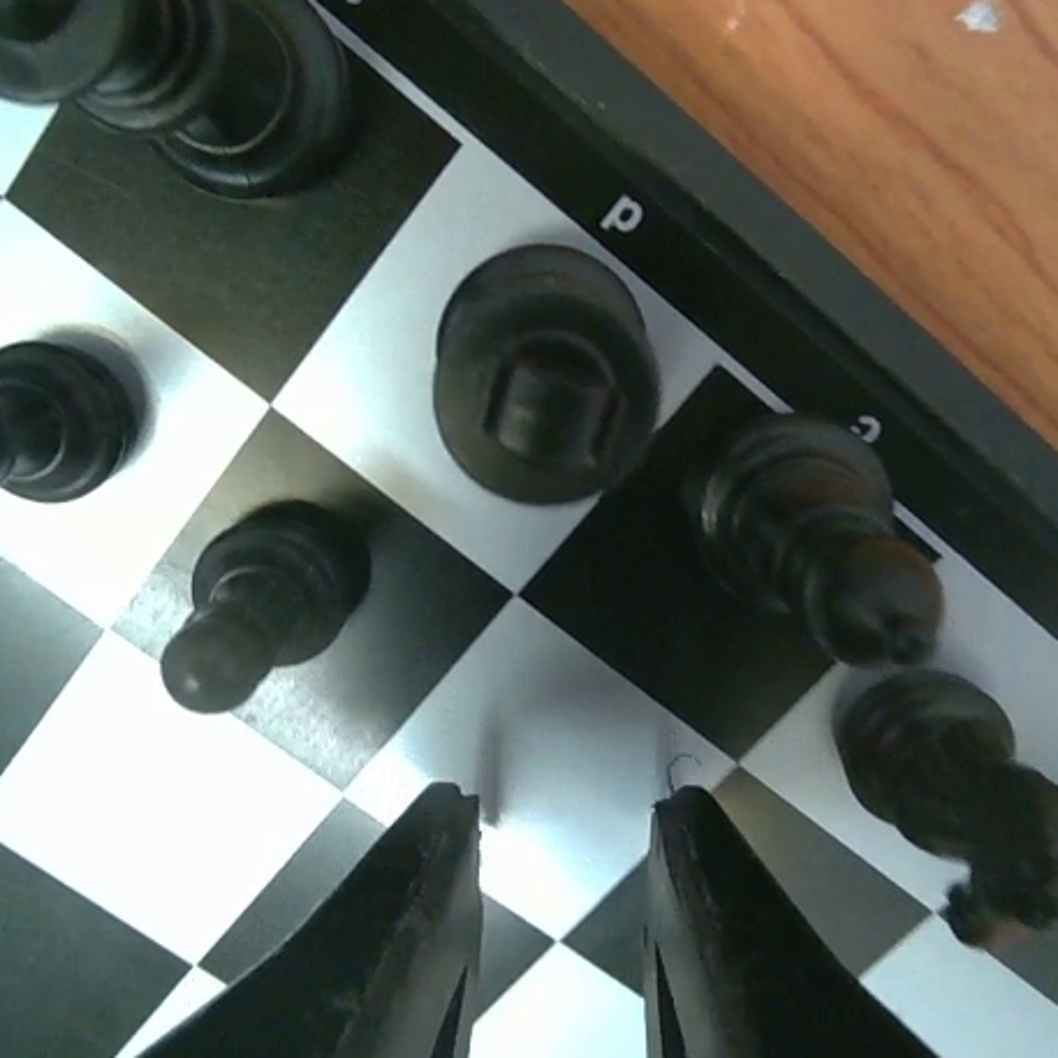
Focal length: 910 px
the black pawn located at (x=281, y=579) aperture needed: 1.4 centimetres
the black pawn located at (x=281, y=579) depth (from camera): 8.6 centimetres
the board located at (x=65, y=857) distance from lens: 10.5 centimetres
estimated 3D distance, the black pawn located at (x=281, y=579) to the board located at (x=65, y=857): 5.0 centimetres
